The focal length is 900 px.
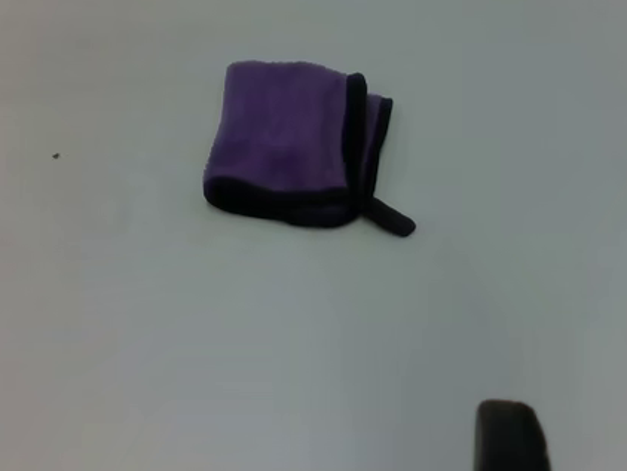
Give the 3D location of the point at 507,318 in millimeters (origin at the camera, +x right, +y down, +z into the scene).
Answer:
(115, 49, 531)

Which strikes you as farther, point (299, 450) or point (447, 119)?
point (447, 119)

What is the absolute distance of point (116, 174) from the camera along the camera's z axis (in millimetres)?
596

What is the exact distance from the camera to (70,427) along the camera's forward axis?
50.8cm

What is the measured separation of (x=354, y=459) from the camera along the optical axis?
1.610 ft

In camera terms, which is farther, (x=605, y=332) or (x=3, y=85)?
(x=3, y=85)

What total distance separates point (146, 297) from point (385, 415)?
0.523ft

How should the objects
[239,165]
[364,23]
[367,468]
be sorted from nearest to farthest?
[367,468]
[239,165]
[364,23]

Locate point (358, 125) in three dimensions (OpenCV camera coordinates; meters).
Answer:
(0.029, -0.071, 0.578)

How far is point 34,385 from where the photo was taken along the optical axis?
0.521 m

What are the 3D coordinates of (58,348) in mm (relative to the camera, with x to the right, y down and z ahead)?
(-146, 65, 533)

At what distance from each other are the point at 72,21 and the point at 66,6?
1.6 cm

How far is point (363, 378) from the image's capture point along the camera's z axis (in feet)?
1.689

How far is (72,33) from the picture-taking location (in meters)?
0.663

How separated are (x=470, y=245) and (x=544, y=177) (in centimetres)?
7.4

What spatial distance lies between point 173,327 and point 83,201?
111mm

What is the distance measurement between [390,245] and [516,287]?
0.081m

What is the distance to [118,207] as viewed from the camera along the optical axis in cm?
58.2

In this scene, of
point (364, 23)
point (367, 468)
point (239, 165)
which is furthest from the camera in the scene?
point (364, 23)

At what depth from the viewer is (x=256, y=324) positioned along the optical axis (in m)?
0.535

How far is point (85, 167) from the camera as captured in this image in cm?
60.0

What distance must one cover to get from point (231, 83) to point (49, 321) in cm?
18.8

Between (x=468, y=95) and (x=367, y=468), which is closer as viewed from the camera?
(x=367, y=468)
